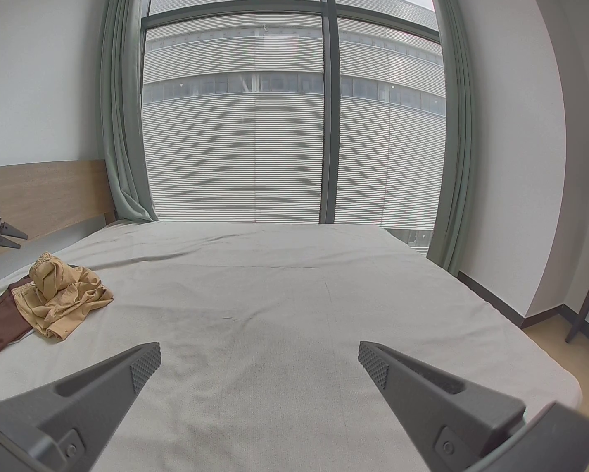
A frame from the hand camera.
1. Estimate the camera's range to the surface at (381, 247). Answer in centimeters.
I'd estimate 110.2 cm.
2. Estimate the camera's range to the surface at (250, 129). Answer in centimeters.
I'd estimate 138.5 cm.
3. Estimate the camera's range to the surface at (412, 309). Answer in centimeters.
I'd estimate 58.1 cm.
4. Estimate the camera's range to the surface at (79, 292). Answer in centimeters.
I'd estimate 40.6 cm.
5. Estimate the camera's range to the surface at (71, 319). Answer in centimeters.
I'd estimate 34.9 cm.
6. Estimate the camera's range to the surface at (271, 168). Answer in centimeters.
I'd estimate 148.6 cm.
